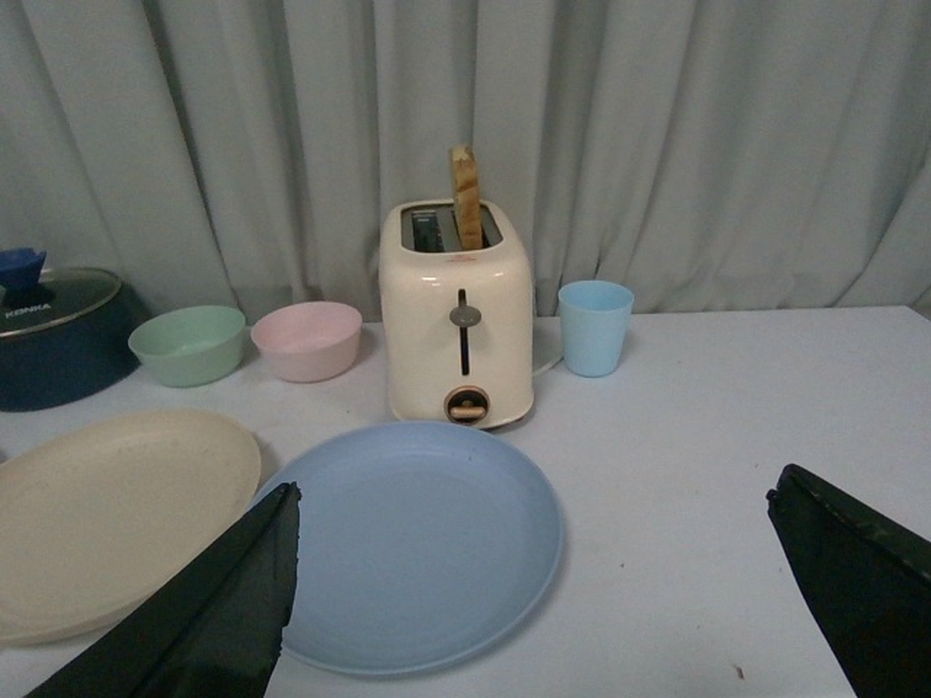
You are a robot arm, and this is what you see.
Q: lateral offset of the blue plate at (415, 540) from the end effector's fingertips. In cm, please. Leave out the unit. Positive means right.
-4.6
Looking through the wrist camera, do I go up or down to face the blue plate at (415, 540) head-on?
down
How far in front of the tool tip does the blue plate at (415, 540) sit along the gripper's axis, ignoring sideways offset? In cm, please. Leave out the unit.
22.4
